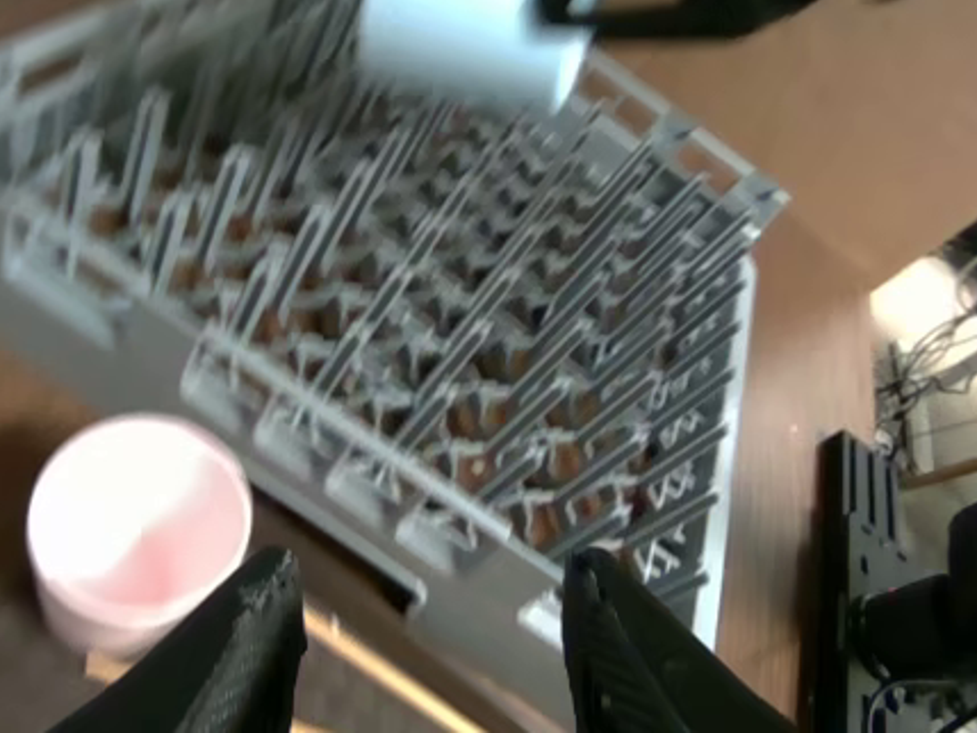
Operator: To get closer to the pale pink cup, which way should the gripper slide sideways in the camera's view, right or left?
a) left
b) right
Robot: a)
Operator: If a hook dragged the dishwasher rack located at 308,256 horizontally until it lined up with the picture's centre, would it move left or right?
a) left
b) right
Robot: b)
